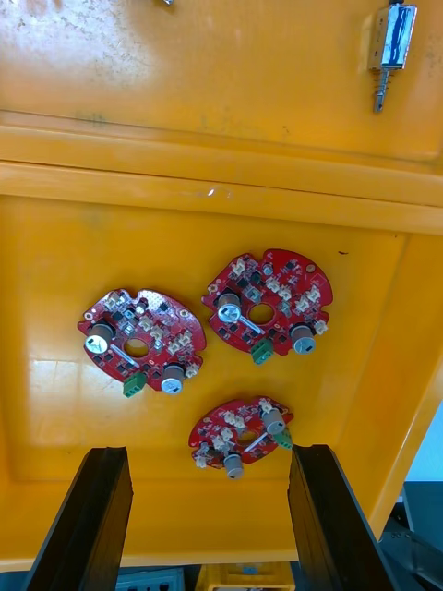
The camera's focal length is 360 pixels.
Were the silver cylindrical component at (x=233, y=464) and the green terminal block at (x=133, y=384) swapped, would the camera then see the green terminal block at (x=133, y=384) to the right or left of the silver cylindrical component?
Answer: right
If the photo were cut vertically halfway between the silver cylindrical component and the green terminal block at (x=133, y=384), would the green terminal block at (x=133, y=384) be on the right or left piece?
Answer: left
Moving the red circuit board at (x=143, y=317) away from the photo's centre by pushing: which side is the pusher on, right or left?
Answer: right
